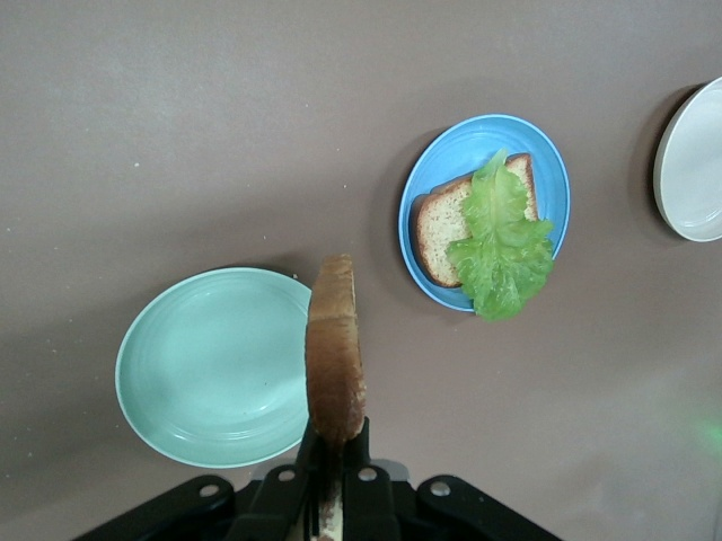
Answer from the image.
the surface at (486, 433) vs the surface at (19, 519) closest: surface at (19, 519)
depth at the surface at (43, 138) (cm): 32.1
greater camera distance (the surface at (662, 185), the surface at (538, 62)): surface at (662, 185)
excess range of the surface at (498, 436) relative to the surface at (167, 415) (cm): 15.8
